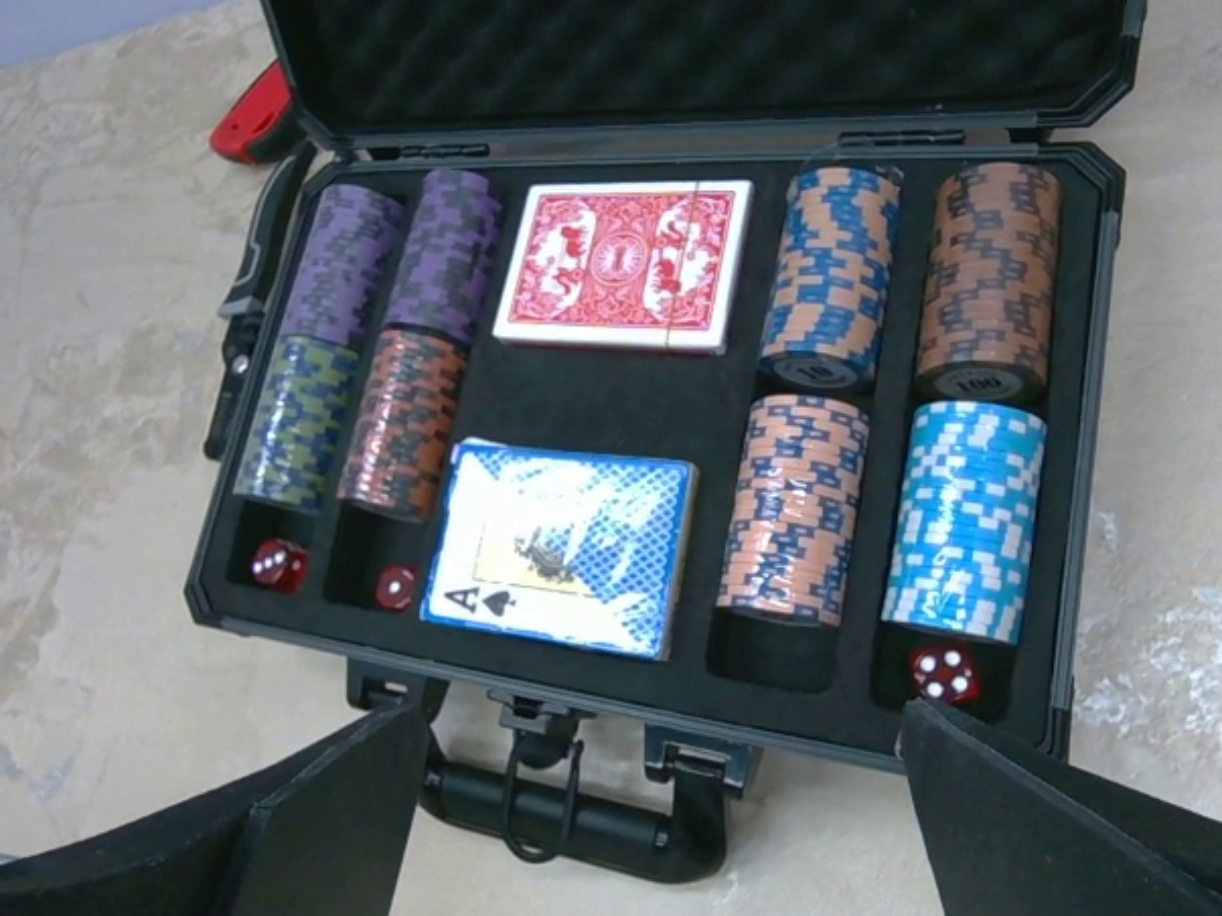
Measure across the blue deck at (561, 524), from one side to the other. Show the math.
Real size ≈ 6.5 cm
Opposite edges: (542, 640), (574, 452)
Size in pixels = √((574 - 542)² + (640 - 452)²) = 191 px
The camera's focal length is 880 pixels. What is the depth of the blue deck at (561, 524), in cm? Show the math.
Distance = focal length · real size / size in pixels = 880 · 6.5 / 191 = 29.9 cm
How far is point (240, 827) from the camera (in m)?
0.083
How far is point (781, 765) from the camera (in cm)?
31.9
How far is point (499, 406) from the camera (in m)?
0.330
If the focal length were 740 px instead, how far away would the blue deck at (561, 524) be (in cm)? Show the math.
Distance = focal length · real size / size in pixels = 740 · 6.5 / 191 = 25.2 cm
